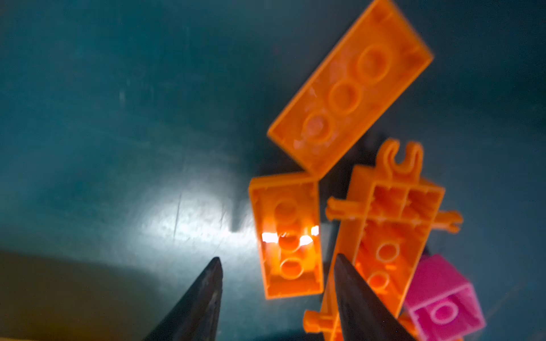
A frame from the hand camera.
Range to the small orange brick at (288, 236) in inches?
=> 3.8 in
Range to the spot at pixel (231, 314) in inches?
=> 5.0 in
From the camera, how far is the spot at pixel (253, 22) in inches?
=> 3.3 in
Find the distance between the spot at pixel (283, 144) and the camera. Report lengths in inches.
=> 3.3 in
